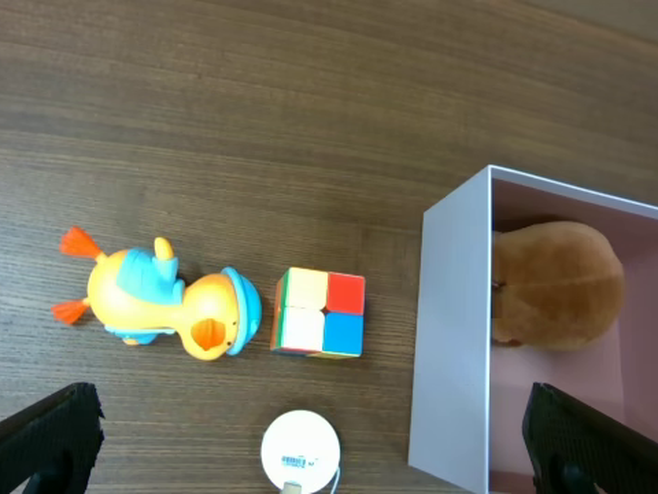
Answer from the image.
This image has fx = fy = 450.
**Pick the item nearer the photo's left edge: the colour cube at (x=321, y=297) or the glossy yellow-and-blue toy?**
The glossy yellow-and-blue toy

**From the camera's view, if the gripper moved a little rightward, would the space between it and the glossy yellow-and-blue toy get larger or smaller?**
Larger

